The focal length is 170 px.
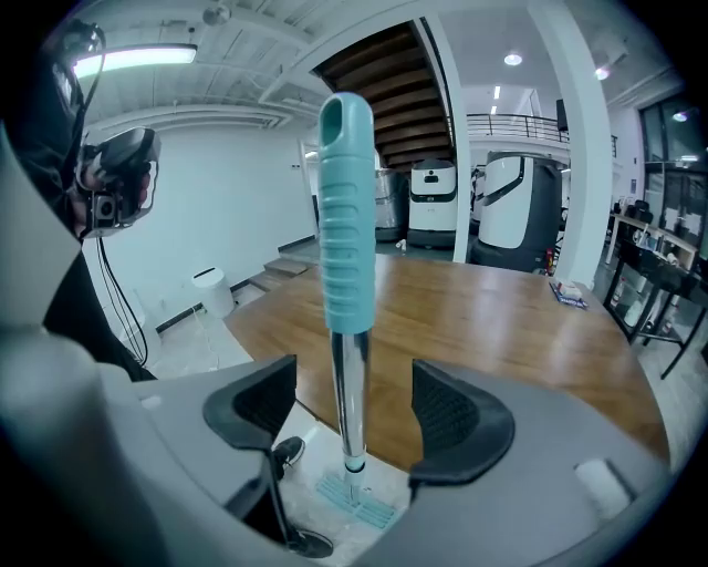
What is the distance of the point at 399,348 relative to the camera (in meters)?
0.263

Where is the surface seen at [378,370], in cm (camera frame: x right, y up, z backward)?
(3.7, -14.3, -22.9)

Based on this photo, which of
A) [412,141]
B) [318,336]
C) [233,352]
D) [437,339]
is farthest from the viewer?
[412,141]

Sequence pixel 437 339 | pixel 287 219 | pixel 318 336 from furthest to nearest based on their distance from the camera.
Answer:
pixel 287 219 → pixel 318 336 → pixel 437 339

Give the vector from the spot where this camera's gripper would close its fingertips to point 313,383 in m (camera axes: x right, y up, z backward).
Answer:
(-0.054, -0.110, -0.114)

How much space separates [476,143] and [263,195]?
698.0 centimetres

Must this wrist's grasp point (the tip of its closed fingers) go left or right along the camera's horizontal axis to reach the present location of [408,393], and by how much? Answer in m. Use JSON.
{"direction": "right", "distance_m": 0.079}

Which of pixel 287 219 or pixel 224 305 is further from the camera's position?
pixel 287 219

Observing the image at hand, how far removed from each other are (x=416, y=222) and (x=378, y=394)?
2.122 metres

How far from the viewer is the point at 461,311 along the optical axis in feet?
1.042

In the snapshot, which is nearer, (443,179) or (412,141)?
(443,179)

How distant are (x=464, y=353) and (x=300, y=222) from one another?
3.395 m

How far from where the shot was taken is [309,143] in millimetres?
2878

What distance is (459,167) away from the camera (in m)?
0.976

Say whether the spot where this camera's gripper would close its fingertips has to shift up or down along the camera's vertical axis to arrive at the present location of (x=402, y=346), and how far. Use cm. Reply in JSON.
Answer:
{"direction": "down", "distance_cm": 6.8}

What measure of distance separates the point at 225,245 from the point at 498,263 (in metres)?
3.314

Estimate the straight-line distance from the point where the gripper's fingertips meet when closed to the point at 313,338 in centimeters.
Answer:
22.8

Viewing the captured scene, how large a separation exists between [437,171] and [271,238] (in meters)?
2.692

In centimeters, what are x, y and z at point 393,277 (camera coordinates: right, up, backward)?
(12.0, -0.6, -50.7)

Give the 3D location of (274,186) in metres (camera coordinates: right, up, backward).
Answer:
(-1.390, 1.551, -2.556)

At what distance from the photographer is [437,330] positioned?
0.931 feet

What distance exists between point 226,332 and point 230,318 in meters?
1.475

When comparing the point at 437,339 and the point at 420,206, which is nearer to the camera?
the point at 437,339

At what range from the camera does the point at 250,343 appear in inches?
12.39

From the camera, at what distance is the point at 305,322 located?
35.9cm

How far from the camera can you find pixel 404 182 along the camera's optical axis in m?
2.266

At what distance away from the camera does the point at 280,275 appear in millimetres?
2379
